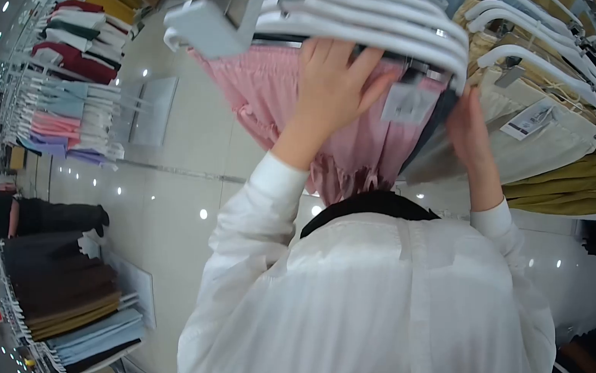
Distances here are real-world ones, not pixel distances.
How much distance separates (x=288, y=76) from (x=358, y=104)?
10.4 centimetres

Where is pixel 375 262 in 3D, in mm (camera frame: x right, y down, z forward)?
(69, 67, 192)

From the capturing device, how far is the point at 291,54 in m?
0.24

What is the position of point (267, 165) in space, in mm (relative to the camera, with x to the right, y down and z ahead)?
(-40, -28, 300)

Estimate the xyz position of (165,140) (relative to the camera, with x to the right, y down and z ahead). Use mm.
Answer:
(-1157, -408, 1790)

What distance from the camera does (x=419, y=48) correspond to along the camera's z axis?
0.523ft

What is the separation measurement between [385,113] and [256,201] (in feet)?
0.69

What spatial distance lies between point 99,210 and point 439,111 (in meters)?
3.20

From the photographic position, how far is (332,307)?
174mm

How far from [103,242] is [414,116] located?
3076 mm

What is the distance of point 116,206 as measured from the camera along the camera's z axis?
2.06m

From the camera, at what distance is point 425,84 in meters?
0.21

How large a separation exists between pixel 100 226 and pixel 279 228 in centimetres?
295.5

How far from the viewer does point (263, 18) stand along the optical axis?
0.542ft

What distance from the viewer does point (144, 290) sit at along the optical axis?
1.66 m

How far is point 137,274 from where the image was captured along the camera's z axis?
5.662 ft

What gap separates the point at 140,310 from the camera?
5.247 feet
